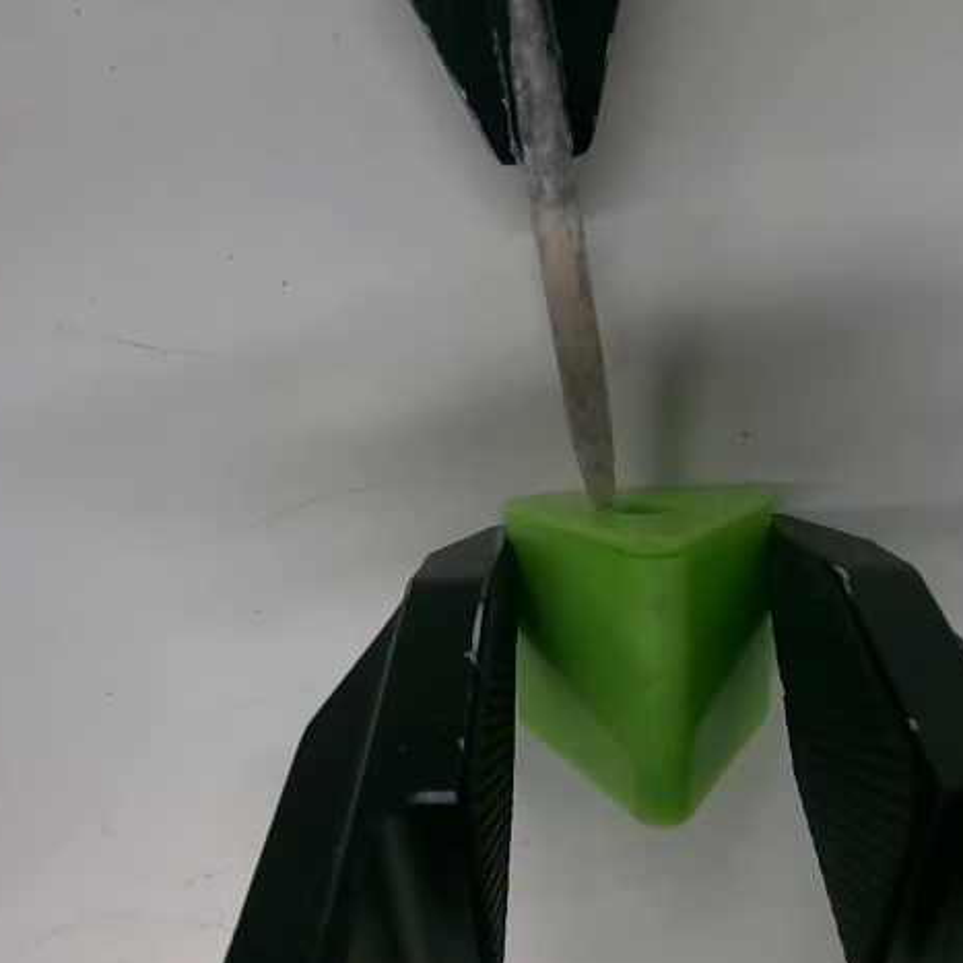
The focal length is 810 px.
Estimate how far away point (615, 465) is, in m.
0.101
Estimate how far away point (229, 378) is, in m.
0.104
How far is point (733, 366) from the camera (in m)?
0.102
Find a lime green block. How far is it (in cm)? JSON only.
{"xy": [642, 648], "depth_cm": 7.9}
